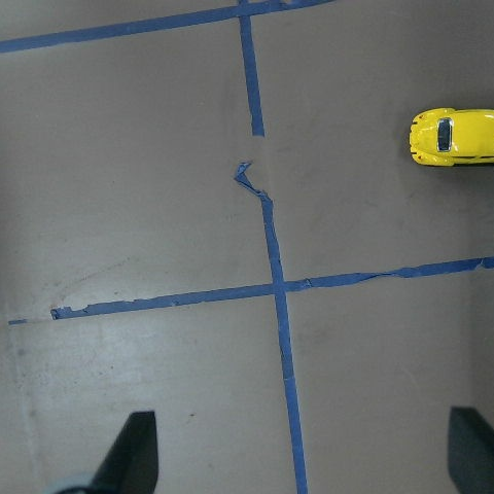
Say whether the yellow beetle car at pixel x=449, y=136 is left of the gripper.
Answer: no
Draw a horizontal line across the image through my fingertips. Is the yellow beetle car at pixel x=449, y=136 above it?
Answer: yes
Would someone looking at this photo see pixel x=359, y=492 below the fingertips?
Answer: yes
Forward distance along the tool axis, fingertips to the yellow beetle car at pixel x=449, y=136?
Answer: approximately 22.5 cm
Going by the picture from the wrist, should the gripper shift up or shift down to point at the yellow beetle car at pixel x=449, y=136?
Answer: up
